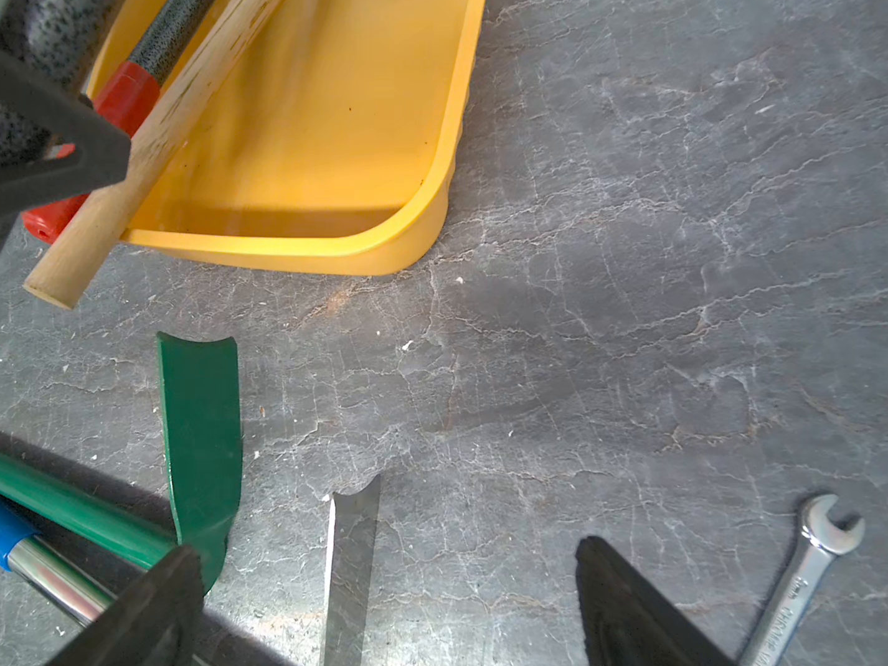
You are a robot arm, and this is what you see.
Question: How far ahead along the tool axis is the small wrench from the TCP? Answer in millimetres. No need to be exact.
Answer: 59 mm

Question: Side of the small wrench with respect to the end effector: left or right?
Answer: right

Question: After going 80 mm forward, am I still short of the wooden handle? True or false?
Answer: true

